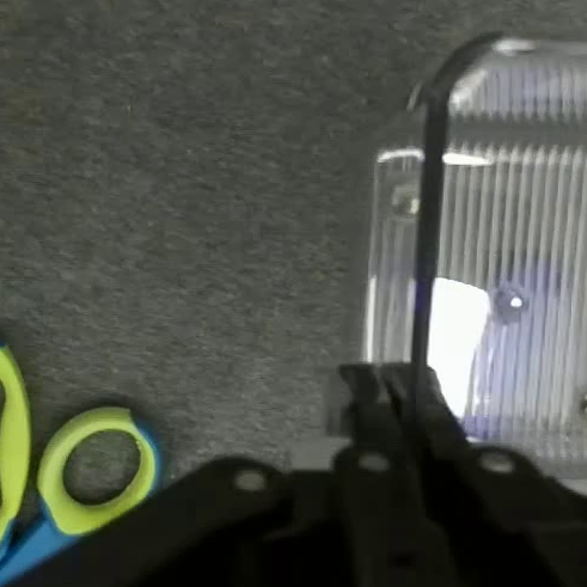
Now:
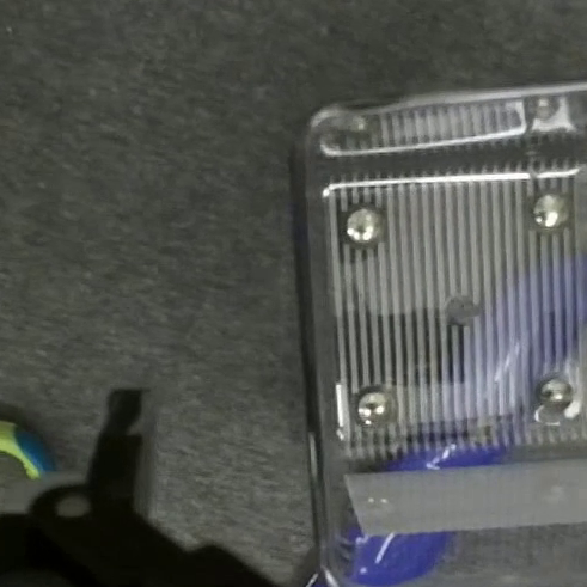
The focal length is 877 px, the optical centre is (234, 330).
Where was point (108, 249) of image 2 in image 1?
[200, 271]
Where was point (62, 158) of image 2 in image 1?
[166, 203]
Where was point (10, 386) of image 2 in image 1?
[123, 380]
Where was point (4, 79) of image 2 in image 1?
[123, 144]
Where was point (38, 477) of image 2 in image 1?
[149, 450]
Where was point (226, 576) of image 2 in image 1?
on the gripper
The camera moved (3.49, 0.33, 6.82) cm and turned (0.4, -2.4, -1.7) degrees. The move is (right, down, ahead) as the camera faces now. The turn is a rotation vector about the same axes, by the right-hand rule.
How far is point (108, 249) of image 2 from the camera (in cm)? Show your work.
In image 1: (200, 271)
Lens distortion: small
Corrected for the turn = (200, 271) rotated by (-0.4, 2.4, 1.7) degrees = (238, 277)
Parallax in x = 238 - 108 = 130 px
Pixels from centre = 238 - 234 = 4 px
Depth = (focal length × move right - pixels from centre × move ahead) / parallax = (877 × 3.49 - 4 × 6.82) / 130 = (3060.73 - 27.28) / 130 = 3033.45 / 130 = 23.3 cm
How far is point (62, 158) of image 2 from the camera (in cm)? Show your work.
In image 1: (166, 203)
Lens distortion: small
Corrected for the turn = (166, 203) rotated by (-0.4, 2.4, 1.7) degrees = (207, 208)
Parallax in x = 207 - 62 = 145 px
Pixels from centre = 207 - 234 = -27 px
Depth = (focal length × move right - pixels from centre × move ahead) / parallax = (877 × 3.49 - (-27) × 6.82) / 145 = (3060.73 - (-184.14)) / 145 = 3244.87 / 145 = 22.4 cm
